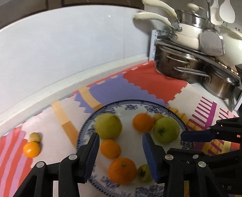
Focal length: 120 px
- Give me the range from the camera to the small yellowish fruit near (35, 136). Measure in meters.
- About 0.179 meters.
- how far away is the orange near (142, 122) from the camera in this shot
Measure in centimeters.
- About 20.2 centimeters.
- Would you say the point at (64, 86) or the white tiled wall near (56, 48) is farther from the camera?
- The point at (64, 86).
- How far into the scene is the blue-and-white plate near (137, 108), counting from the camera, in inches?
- About 10.4 inches.
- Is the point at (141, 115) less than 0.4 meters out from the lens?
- Yes.
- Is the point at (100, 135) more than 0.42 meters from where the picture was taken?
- No.
